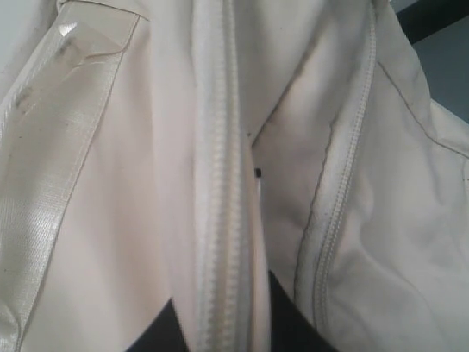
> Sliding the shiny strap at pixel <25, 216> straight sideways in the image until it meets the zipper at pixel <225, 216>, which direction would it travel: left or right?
right
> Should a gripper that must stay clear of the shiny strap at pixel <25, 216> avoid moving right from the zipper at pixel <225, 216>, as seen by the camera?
no
